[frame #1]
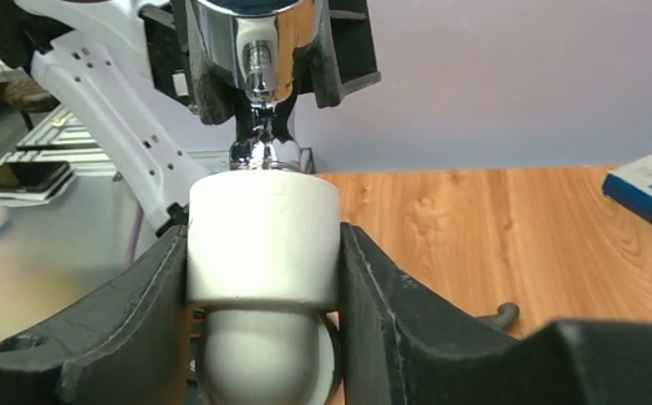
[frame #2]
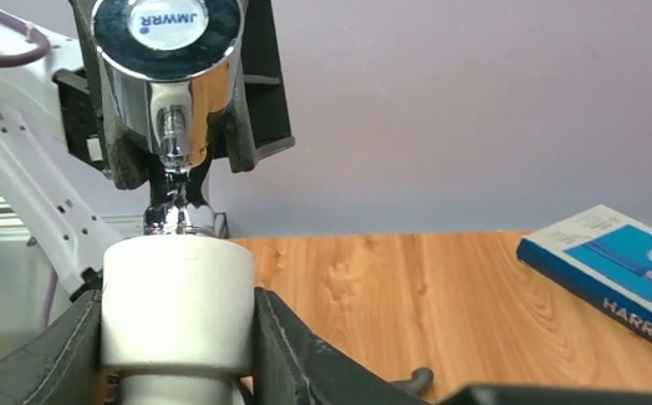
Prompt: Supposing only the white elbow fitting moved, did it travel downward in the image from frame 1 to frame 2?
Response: yes

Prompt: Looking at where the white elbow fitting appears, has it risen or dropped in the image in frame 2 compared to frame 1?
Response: dropped

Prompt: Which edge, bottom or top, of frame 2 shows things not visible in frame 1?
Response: top

